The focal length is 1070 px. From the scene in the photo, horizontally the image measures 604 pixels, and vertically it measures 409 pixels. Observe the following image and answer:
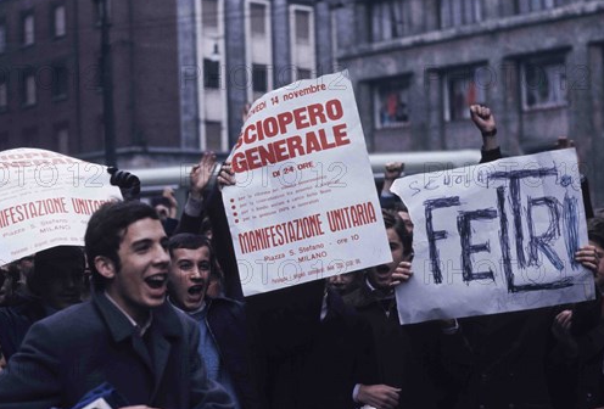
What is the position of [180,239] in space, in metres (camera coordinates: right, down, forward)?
(-0.58, 0.17, 5.15)

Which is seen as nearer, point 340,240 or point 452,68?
point 340,240

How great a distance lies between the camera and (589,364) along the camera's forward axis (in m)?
5.23

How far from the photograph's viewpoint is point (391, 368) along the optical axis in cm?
549

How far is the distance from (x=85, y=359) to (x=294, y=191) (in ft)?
6.06

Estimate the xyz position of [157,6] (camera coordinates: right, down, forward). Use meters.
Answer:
(-4.93, -6.76, 36.57)

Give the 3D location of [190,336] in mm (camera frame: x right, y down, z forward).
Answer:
(-376, 446, 3607)

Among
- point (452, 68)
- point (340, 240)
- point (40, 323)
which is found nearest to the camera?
point (40, 323)

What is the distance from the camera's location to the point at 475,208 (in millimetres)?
5135

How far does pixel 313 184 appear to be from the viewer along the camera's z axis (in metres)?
4.92

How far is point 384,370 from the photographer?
18.0ft

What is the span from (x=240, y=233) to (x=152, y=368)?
165 cm

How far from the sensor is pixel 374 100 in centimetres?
3816

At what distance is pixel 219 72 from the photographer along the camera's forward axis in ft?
132

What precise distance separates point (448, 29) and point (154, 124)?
34.3 feet

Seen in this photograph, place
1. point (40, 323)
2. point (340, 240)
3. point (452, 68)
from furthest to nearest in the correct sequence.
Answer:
point (452, 68)
point (340, 240)
point (40, 323)

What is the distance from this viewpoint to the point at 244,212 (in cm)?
497

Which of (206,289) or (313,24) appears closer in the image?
(206,289)

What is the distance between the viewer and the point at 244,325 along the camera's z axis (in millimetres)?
4898

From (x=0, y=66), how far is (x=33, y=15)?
4.23 metres

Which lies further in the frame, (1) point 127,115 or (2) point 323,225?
(1) point 127,115

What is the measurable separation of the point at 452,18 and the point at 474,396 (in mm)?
31530

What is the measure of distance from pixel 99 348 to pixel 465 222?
2.33m
